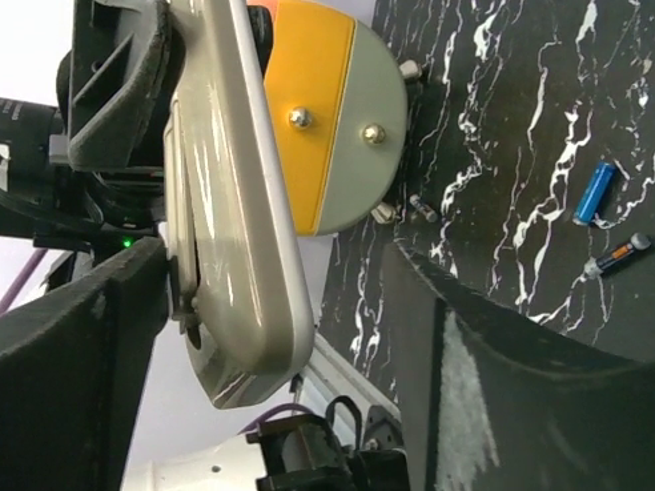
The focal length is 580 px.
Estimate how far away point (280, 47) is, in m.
0.545
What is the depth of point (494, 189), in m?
0.477
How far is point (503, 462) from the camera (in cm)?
6.0
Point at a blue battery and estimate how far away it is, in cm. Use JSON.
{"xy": [605, 172], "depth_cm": 36.7}
